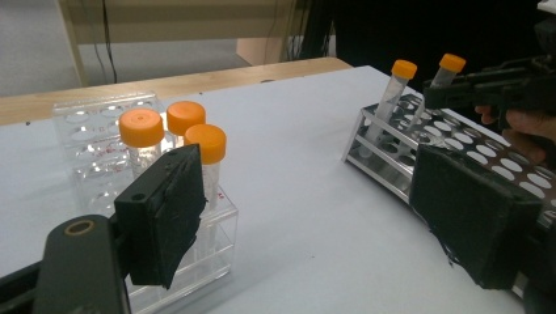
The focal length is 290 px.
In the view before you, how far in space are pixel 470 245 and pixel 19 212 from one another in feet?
0.969

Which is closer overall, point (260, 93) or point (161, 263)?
point (161, 263)

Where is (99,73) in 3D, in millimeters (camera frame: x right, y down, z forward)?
(-1022, -476, 1614)

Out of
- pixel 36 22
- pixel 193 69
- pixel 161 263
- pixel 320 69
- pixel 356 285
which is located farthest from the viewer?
pixel 36 22

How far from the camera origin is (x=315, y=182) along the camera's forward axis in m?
0.310

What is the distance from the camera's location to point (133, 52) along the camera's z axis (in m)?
2.052

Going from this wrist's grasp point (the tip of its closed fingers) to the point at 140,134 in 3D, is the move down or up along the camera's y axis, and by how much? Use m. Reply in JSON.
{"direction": "up", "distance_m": 0.019}

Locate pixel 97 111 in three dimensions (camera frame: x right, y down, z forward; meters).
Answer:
(-0.144, -0.036, 0.226)

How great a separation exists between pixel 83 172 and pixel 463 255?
201mm

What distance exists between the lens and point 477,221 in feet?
0.231

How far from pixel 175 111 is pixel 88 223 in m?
0.101

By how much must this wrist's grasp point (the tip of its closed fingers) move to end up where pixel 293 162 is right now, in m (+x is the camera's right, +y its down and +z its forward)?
(0.008, -0.001, 0.216)

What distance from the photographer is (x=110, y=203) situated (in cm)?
16.3

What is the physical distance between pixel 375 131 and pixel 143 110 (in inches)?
9.22

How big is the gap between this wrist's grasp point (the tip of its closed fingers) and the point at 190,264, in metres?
0.114

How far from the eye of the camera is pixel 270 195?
28.4 centimetres

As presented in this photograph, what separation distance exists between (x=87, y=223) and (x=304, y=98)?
41.7 cm

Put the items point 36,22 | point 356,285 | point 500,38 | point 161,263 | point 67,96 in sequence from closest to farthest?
point 161,263, point 356,285, point 67,96, point 500,38, point 36,22

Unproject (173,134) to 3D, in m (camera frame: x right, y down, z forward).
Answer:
(-0.057, -0.013, 0.157)

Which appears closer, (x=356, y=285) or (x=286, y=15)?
(x=356, y=285)

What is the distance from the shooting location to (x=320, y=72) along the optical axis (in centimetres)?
60.6

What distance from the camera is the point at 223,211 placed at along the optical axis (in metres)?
0.171

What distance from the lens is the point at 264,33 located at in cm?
171.5

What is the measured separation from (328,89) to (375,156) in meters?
0.216

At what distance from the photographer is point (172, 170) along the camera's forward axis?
0.077 metres

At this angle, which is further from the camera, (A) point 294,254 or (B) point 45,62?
(B) point 45,62

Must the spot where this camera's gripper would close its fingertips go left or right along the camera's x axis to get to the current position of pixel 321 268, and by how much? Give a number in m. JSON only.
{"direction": "right", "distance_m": 0.026}
